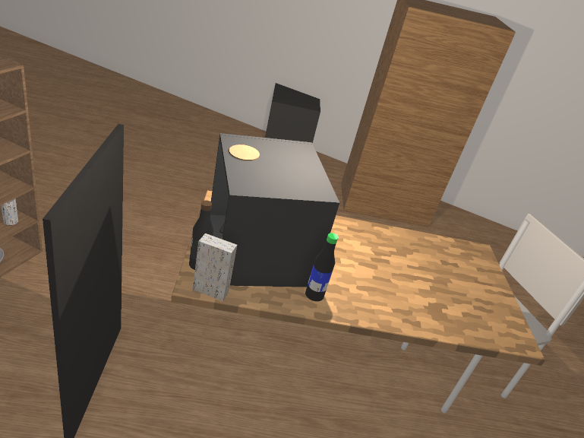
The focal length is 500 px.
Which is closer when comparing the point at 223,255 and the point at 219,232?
the point at 223,255

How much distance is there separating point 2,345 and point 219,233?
48.46 inches

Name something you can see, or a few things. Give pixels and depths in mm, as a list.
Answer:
- coaster (244, 152): 1508 mm
- box (214, 266): 1381 mm
- bottle (322, 270): 1451 mm

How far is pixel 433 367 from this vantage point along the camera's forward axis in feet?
8.421

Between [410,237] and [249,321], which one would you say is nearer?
[410,237]

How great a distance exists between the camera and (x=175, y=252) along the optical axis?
2.881 metres

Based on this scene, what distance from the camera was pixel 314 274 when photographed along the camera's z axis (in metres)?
1.473

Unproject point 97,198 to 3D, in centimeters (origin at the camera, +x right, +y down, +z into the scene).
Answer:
(-63.8, -6.6, 162.9)

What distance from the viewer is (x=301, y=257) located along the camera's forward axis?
1486mm

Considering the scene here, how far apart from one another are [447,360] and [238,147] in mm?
1771

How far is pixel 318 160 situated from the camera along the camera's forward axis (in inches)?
61.91

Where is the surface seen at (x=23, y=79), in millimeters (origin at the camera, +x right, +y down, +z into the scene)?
(-1149, -597, 2130)

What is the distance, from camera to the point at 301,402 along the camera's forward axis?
7.328 feet

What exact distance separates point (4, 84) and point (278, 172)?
4.893 feet

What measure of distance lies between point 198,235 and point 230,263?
0.151 meters

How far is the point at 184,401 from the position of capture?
83.36 inches

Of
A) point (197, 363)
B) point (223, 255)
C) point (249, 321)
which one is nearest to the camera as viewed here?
point (223, 255)

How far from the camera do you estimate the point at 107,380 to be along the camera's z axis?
2.124 meters
